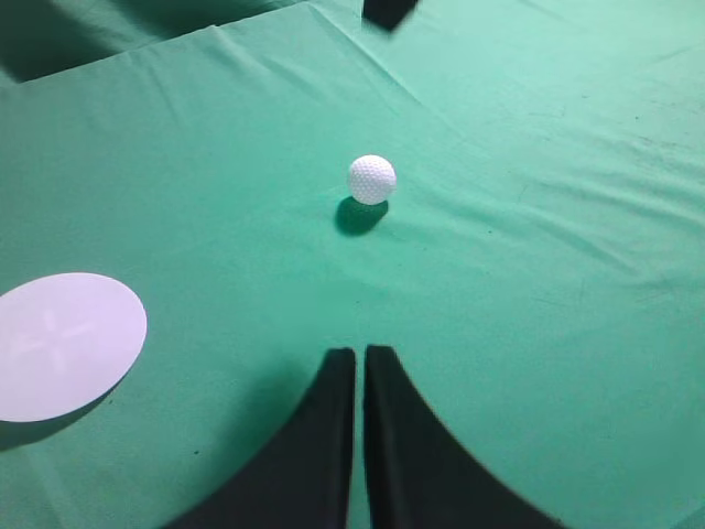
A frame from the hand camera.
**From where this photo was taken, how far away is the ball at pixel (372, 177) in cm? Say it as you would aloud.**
forty-two centimetres

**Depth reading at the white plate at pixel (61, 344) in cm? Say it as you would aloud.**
thirty-seven centimetres

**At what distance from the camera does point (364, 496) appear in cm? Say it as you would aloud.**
thirty centimetres

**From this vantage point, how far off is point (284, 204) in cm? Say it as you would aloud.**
forty-six centimetres

